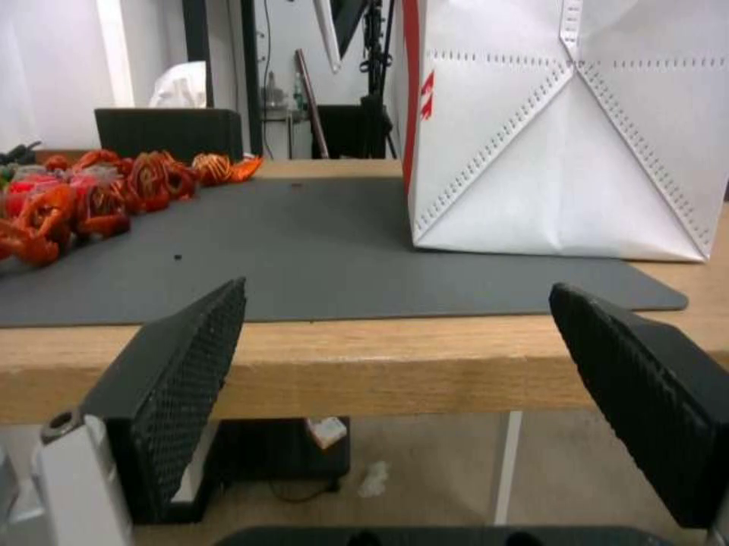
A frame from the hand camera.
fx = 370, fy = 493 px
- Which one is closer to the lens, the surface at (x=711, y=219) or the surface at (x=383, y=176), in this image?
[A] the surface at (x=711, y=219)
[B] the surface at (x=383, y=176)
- [A] the surface at (x=711, y=219)
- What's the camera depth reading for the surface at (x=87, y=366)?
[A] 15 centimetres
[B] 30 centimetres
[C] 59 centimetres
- [A] 15 centimetres
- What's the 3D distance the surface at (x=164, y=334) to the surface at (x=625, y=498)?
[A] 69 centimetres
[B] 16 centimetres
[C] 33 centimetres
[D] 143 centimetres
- [D] 143 centimetres
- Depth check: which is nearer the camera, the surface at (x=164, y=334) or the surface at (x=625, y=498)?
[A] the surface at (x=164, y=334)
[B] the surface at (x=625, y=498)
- [A] the surface at (x=164, y=334)
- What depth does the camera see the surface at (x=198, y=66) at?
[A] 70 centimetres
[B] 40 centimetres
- [A] 70 centimetres
